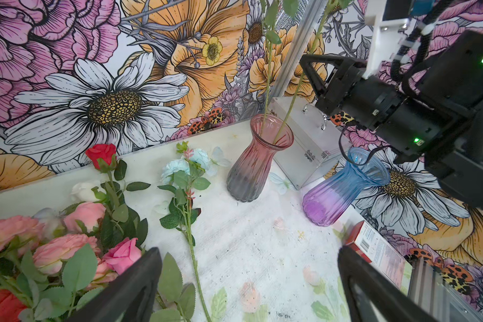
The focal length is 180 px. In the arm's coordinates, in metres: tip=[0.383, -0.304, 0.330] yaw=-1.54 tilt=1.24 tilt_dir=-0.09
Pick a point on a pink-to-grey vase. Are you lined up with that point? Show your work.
Pink-to-grey vase: pixel (247, 175)
Where the gripper would land if it went straight down: (193, 313)
Offset right in the picture ≈ 0.069 m
Offset up in the picture ≈ 0.239 m
Picture right, in the arm's axes = (cos(yaw), sin(yaw)) = (cos(-1.54), sin(-1.54)) = (0.031, -1.000)
Picture up, in the arm's axes = (-sin(yaw), cos(yaw)) = (1.000, 0.031)
Move = offset right × picture right + offset up × picture up = 0.069 × (0.031, -1.000) + 0.239 × (1.000, 0.031) = (0.241, -0.062) m
Target = tip + move = (0.383, -0.304) + (0.241, -0.062) = (0.624, -0.366) m
Distance to move = √(0.241² + (-0.062)²) = 0.249 m
Lined up (within 0.02 m)? 0.249 ≥ 0.02, so no
